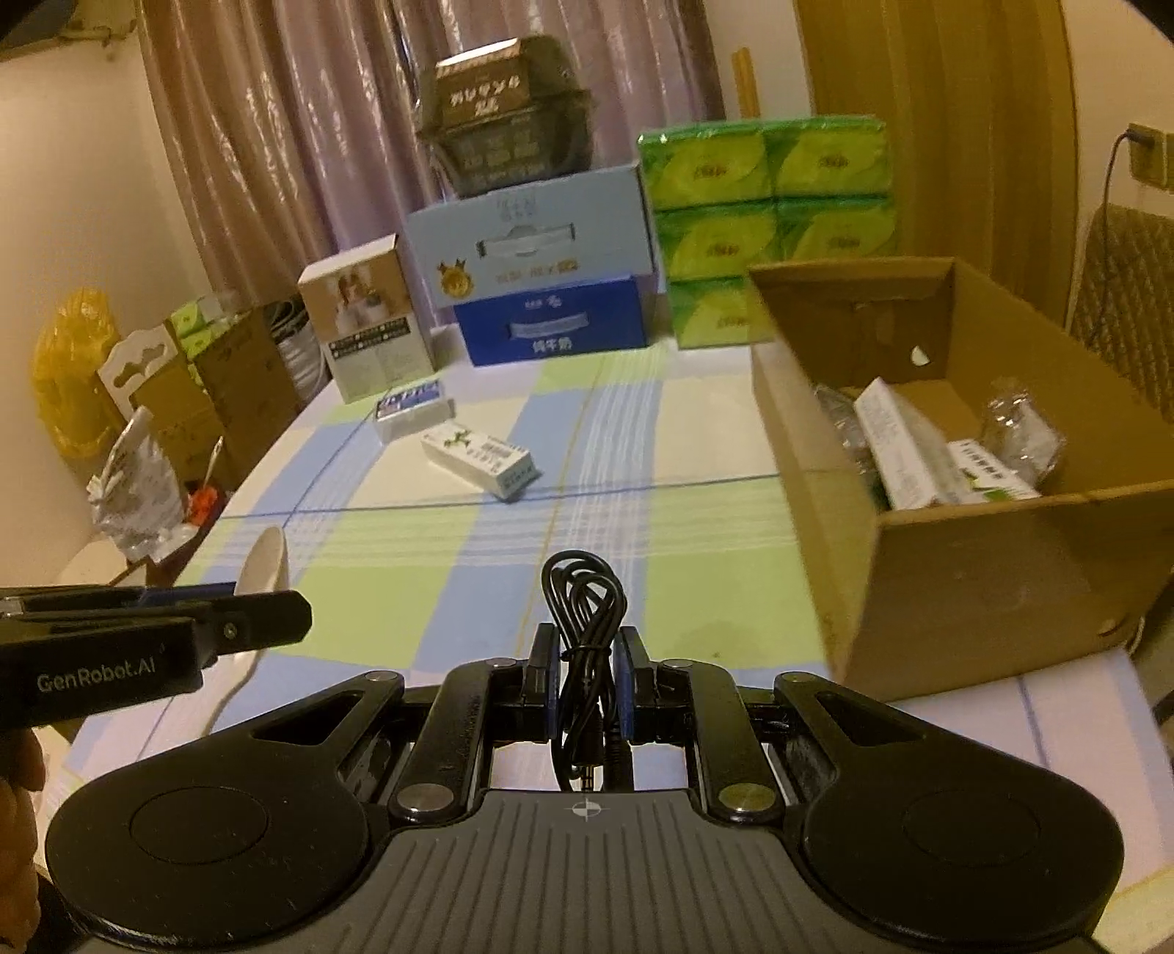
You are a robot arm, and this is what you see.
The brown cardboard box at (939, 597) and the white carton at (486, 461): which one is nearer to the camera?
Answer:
The brown cardboard box.
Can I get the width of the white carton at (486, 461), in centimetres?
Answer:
4.4 cm.
